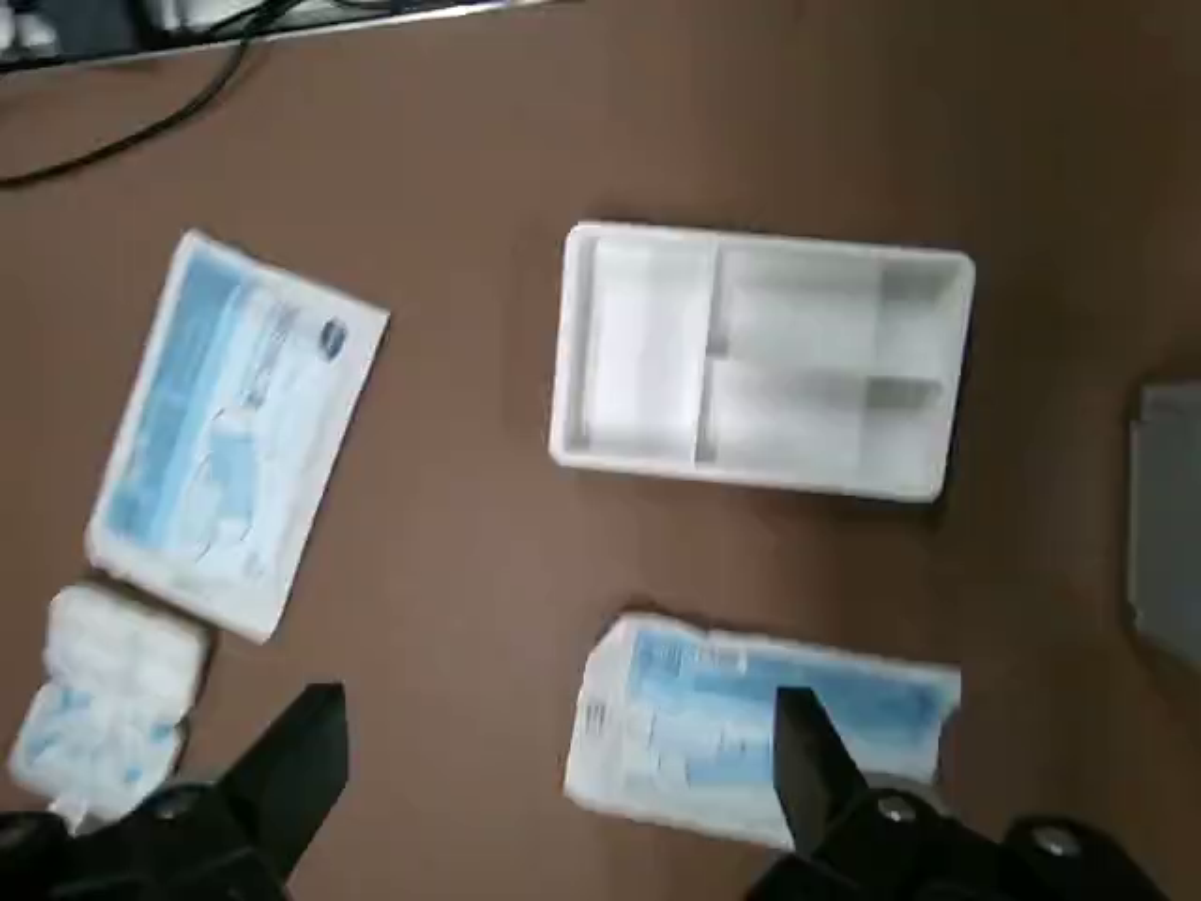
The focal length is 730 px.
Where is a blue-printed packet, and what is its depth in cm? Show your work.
Position in the image: (256, 365)
Edge pixels: (168, 600), (286, 273)
Size in the image = √((286 - 168)² + (600 - 273)²) = 348 px
True size ≈ 24.4 cm
Distance = focal length × true size / size in the image = 730 × 24.4 / 348 = 51.2 cm
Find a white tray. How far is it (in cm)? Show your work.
Position in the image: (727, 357)
Edge pixels: (559, 344), (957, 378)
Size in the image = √((957 - 559)² + (378 - 344)²) = 399 px
True size ≈ 23.6 cm
Distance = focal length × true size / size in the image = 730 × 23.6 / 399 = 43.2 cm
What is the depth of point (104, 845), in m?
0.095
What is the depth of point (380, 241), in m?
0.471
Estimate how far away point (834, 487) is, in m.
0.440
